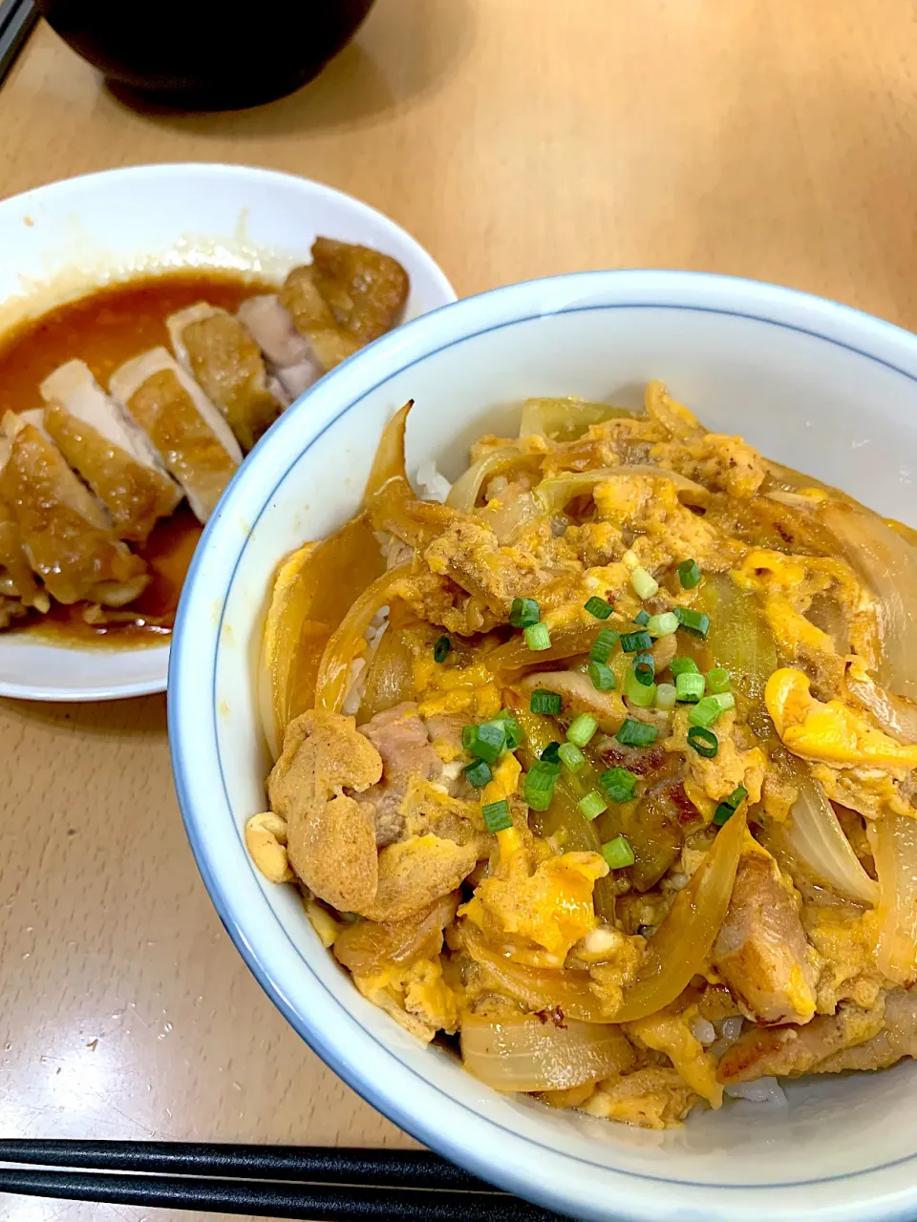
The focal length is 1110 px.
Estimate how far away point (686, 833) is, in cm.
21.4
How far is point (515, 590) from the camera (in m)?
0.23
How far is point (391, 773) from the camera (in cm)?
21.3
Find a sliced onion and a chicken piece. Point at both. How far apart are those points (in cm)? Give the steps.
Sliced onion: at (310, 619), depth ≈ 23.5 cm
Chicken piece: at (329, 808), depth ≈ 20.2 cm
Difference in the image plane ≈ 3.5 cm
Depth difference = 23.5 − 20.2 = 3.3 cm
Total distance = √(difference in the image plane² + depth difference²) = √(3.5² + 3.3²) = 4.8 cm
